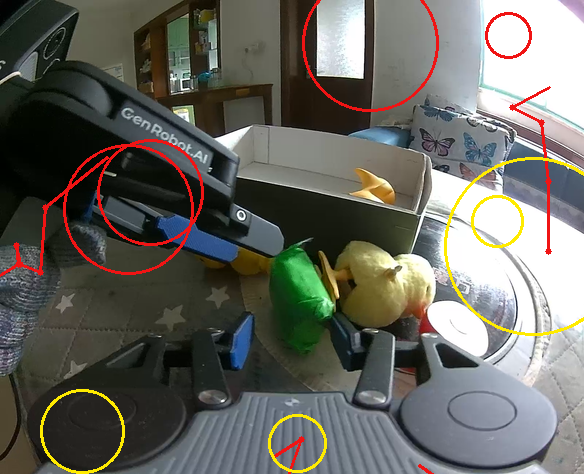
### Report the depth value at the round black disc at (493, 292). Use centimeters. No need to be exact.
It's about 21 cm away.

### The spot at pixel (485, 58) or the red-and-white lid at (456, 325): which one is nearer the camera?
The red-and-white lid at (456, 325), I think.

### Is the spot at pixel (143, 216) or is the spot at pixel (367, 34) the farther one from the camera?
Looks like the spot at pixel (367, 34).

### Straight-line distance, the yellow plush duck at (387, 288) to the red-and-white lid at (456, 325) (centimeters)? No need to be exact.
Approximately 6 cm.

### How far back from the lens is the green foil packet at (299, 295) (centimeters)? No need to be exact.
15 cm.

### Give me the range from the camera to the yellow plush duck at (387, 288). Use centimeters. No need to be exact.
The camera is 16 cm from the yellow plush duck at (387, 288).

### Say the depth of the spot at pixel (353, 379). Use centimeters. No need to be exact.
About 16 cm.

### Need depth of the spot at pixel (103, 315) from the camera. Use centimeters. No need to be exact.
Looks like 19 cm.

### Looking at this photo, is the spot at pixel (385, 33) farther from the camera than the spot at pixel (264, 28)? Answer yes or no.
no

